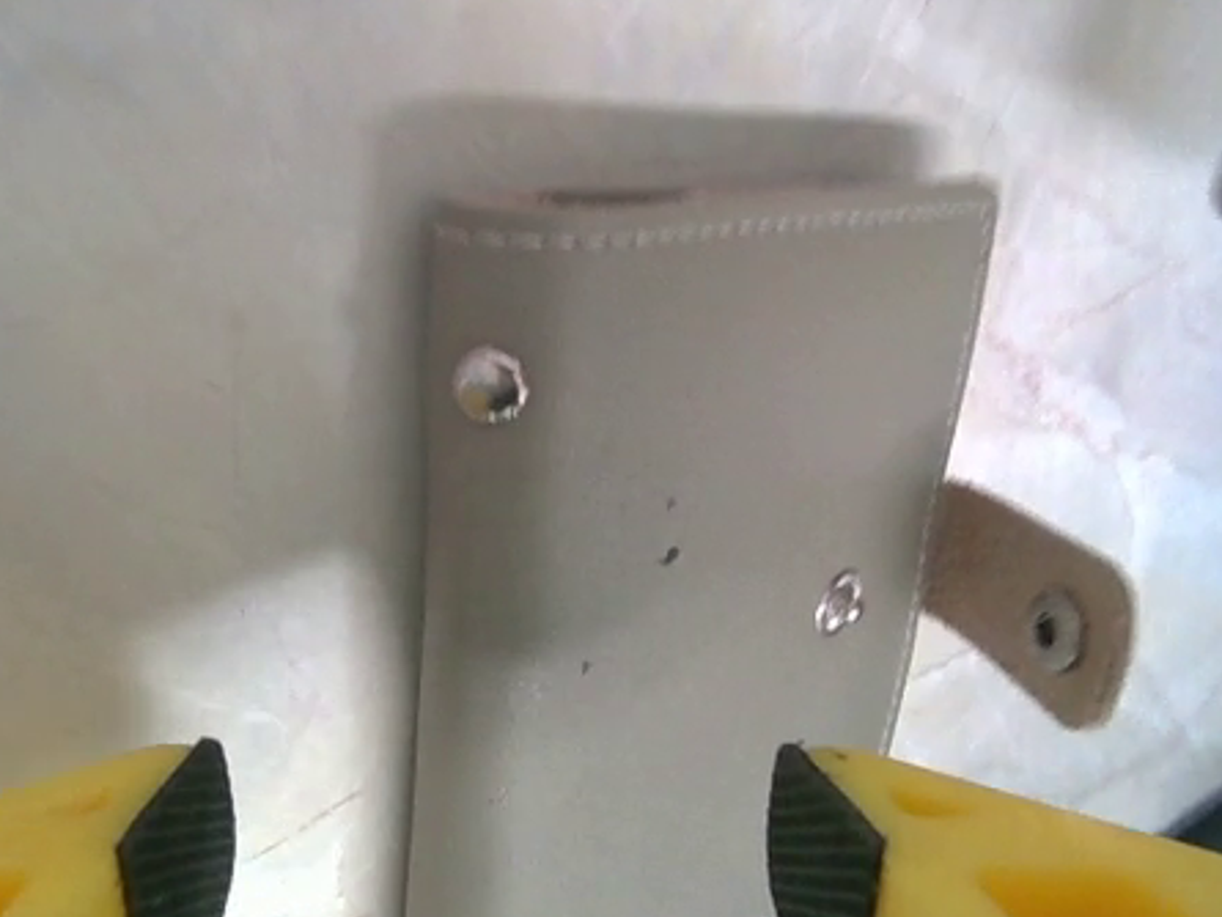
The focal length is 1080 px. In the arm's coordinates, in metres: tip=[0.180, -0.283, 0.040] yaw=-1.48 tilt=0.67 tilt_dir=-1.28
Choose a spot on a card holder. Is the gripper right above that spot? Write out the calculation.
Card holder: pixel (687, 641)
Where the gripper would land: (349, 673)
Gap right in the image ≈ 0.033 m
Gap up in the image ≈ -0.001 m
Image right, in the arm's axes = (cos(yaw), sin(yaw)) = (cos(-1.48), sin(-1.48)) = (0.091, -0.996)
Image up, in the arm's axes = (-sin(yaw), cos(yaw)) = (0.996, 0.091)
Move = gap right · image right + gap up · image up = 0.033 · (0.091, -0.996) + (-0.001) · (0.996, 0.091) = (0.002, -0.033) m
Target = tip + move = (0.180, -0.283) + (0.002, -0.033) = (0.182, -0.316) m
Length of the move = √(0.002² + (-0.033)²) = 0.033 m
Lined up (within 0.02 m)? 0.033 ≥ 0.02, so no
